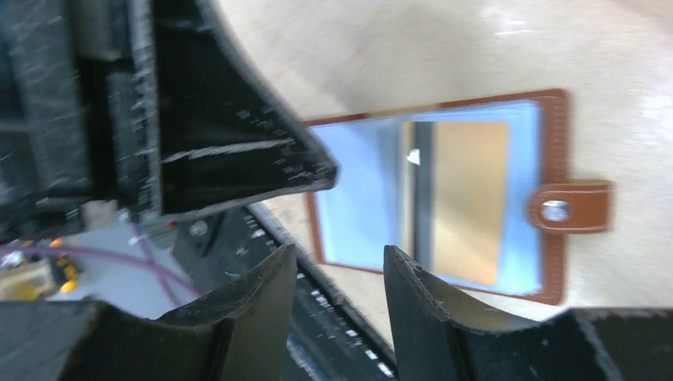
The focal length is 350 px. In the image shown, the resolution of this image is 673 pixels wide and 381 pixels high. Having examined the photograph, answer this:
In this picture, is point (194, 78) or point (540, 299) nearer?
point (194, 78)

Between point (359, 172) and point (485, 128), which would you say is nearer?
point (485, 128)

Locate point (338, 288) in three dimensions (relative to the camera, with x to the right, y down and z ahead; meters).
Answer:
(-0.003, 0.070, 0.258)

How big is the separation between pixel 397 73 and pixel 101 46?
5.69 inches

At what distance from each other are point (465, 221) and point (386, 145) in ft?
0.198

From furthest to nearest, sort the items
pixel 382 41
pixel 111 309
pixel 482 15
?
pixel 382 41, pixel 482 15, pixel 111 309

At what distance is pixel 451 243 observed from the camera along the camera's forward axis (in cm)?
18.8

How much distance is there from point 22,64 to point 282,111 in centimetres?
7.5

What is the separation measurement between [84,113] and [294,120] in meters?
0.070

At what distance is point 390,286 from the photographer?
0.365 feet

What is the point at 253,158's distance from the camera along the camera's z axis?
13.9 cm

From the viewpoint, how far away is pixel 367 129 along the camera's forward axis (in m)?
0.204

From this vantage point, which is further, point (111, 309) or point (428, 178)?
point (428, 178)

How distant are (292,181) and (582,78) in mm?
134

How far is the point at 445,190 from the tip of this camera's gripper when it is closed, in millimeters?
73

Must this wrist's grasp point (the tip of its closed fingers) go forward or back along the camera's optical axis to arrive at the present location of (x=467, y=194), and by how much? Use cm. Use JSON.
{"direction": "forward", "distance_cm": 2.9}

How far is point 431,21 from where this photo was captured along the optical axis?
17.8 centimetres

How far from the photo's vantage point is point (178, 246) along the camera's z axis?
0.366 m

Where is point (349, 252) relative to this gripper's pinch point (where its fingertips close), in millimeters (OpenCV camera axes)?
(6, 13, 87)

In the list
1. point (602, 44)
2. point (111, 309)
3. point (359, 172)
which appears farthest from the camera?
point (359, 172)

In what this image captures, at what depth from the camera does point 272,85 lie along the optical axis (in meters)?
0.250

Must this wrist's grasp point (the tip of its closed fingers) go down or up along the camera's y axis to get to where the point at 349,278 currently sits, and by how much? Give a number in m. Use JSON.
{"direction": "down", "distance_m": 0.034}

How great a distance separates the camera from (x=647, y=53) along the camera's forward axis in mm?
135

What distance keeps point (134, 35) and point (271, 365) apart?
9.3 centimetres

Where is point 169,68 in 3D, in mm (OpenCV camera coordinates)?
(-55, -40, 109)

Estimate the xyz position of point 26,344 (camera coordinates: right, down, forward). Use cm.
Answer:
(-2.8, 1.3, 3.1)

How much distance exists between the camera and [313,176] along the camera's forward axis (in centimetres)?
15.5
